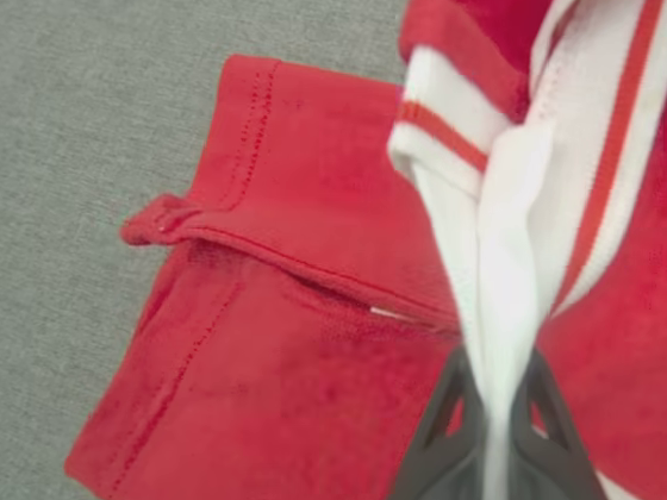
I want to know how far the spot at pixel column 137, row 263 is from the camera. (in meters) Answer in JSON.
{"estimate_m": 0.222}

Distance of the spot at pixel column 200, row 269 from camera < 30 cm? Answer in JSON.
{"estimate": true}

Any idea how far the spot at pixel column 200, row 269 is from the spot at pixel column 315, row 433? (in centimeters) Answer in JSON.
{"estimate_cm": 6.3}

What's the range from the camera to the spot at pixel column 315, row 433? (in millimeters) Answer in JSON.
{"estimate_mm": 176}

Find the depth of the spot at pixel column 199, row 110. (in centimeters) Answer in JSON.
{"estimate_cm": 23.6}

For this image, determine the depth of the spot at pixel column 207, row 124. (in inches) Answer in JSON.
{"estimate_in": 9.1}

